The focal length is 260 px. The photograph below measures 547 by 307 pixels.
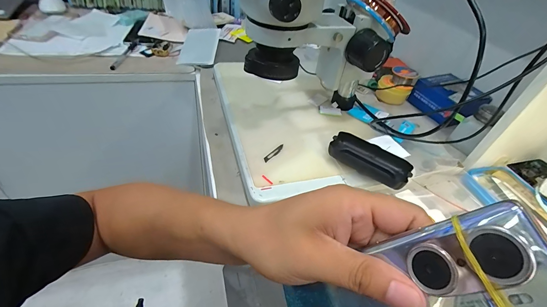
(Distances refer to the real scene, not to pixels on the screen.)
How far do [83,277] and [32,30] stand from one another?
0.868 metres

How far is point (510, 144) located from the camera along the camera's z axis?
0.419 m

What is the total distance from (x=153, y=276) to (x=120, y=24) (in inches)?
34.73

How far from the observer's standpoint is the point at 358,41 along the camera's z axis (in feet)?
1.238

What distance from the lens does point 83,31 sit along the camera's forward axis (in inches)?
26.90

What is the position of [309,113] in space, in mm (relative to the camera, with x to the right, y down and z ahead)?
(65, -71, 475)

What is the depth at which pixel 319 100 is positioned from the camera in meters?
0.505

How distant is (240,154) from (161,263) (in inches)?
34.62

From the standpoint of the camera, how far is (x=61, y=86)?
0.556 m

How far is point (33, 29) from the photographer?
0.660 m

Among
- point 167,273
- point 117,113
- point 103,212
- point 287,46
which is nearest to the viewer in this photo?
point 103,212

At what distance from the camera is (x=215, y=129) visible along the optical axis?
0.445 meters

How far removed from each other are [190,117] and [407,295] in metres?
0.613

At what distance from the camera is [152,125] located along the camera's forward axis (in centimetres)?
65.8

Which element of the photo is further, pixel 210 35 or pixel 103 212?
pixel 210 35

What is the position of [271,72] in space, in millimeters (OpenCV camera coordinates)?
(-3, -112, 362)

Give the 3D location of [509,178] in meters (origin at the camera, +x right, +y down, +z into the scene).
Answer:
(0.396, 0.043, 0.441)

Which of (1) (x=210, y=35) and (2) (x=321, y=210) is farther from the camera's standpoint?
(1) (x=210, y=35)

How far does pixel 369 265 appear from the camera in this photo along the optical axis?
131mm

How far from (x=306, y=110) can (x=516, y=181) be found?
14.47 inches

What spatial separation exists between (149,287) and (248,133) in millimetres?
892

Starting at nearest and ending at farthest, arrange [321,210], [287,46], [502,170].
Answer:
1. [321,210]
2. [287,46]
3. [502,170]

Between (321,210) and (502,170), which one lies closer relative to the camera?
(321,210)
